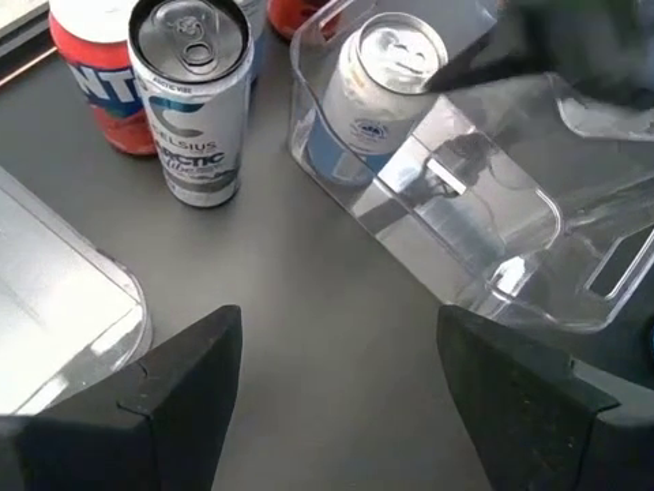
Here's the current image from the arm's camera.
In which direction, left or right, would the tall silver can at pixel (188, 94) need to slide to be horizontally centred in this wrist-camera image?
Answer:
right
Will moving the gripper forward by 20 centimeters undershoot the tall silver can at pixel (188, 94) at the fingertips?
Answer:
no
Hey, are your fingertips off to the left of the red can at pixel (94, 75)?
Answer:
no
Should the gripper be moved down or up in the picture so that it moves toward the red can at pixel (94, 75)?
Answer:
up
